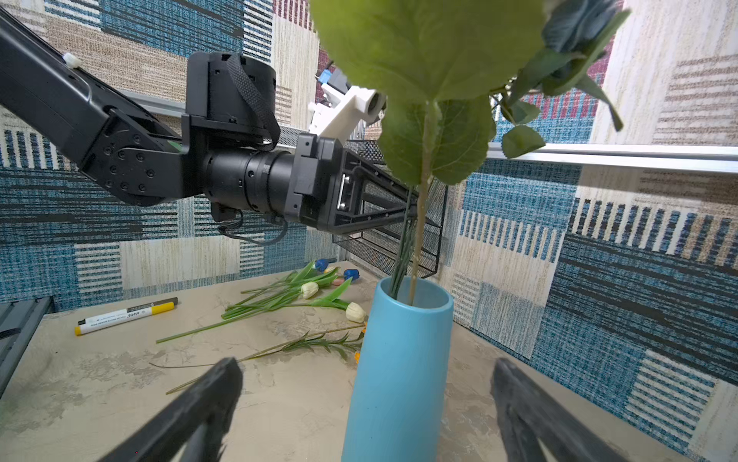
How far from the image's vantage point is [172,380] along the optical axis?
0.384m

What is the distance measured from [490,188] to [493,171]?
35 mm

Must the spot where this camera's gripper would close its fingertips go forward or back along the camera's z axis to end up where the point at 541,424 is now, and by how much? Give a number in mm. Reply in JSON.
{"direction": "back", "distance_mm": 26}

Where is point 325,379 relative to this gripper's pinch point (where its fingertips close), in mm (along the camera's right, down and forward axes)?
(-62, 177, 322)

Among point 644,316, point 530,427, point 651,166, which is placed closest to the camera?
point 530,427

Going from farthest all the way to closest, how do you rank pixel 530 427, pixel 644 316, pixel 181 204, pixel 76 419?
1. pixel 181 204
2. pixel 644 316
3. pixel 76 419
4. pixel 530 427

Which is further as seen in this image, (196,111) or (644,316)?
(644,316)

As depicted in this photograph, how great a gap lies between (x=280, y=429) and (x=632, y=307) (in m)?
0.568

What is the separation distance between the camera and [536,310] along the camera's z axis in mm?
529

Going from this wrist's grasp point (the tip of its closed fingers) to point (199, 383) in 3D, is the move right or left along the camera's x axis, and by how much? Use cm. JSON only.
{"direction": "left", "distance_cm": 4.9}

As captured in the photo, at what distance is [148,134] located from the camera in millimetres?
217

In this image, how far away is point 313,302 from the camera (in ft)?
2.042

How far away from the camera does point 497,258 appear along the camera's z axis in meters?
0.584

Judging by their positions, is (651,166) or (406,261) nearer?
(406,261)

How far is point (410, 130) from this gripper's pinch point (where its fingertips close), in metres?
0.115

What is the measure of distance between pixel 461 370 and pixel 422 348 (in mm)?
326

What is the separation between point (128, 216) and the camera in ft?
1.948

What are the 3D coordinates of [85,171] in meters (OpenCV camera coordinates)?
(-0.222, -0.041, 0.205)

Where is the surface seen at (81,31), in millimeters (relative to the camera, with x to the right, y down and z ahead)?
(-534, -346, 487)

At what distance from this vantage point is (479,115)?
13.7 centimetres

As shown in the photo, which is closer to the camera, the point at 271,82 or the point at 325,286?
the point at 271,82

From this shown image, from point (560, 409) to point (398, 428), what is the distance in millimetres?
190

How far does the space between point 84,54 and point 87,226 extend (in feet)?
1.043

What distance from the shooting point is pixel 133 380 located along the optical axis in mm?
376

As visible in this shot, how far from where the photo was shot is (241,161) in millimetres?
227

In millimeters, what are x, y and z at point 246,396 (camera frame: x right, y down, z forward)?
(-170, 227, 373)

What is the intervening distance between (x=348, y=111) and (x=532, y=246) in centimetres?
47.9
